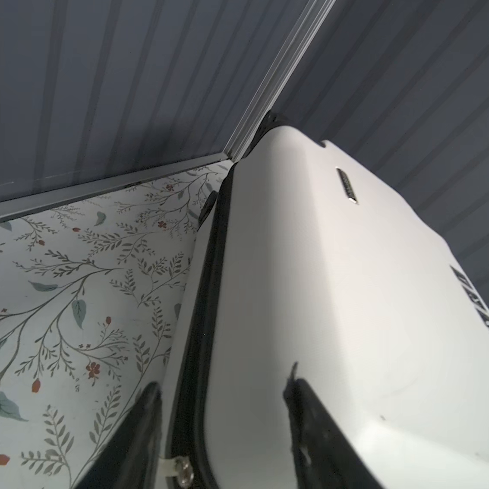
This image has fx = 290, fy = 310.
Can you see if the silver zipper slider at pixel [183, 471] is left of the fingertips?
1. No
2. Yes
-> 2
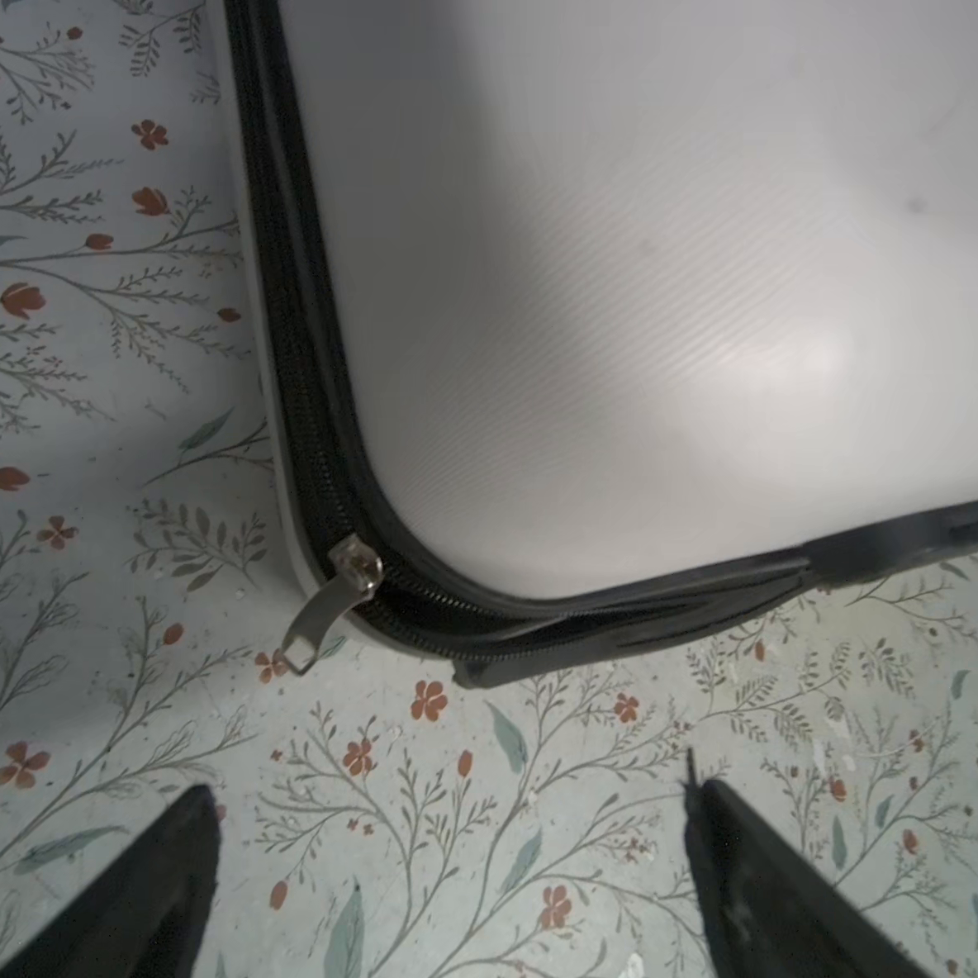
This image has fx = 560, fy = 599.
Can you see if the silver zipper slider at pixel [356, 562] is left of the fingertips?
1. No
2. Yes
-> 2
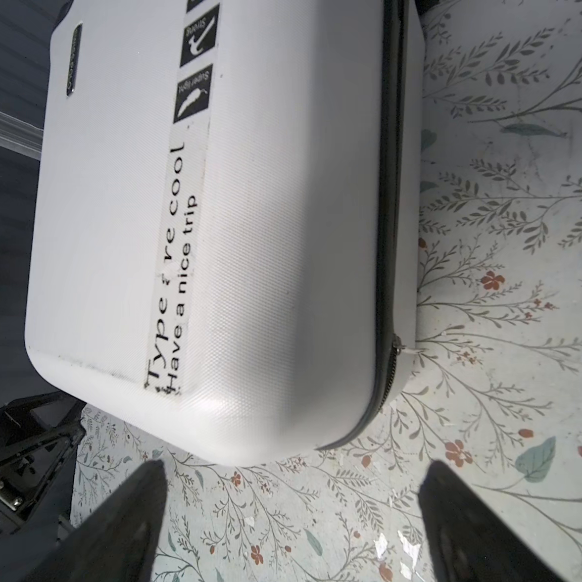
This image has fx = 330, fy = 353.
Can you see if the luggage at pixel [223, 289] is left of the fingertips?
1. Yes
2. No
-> 1
